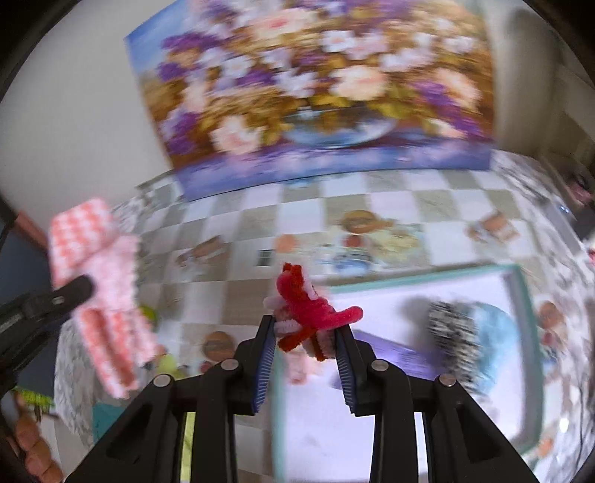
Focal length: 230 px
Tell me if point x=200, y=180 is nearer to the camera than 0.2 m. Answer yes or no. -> No
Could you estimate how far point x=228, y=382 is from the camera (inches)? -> About 2.7 in
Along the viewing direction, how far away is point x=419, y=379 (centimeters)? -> About 7.0 cm
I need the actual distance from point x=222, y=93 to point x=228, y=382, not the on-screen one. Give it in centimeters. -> About 36.7 cm
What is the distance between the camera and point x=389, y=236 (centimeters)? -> About 27.3 cm
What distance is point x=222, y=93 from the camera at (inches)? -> About 10.3 in
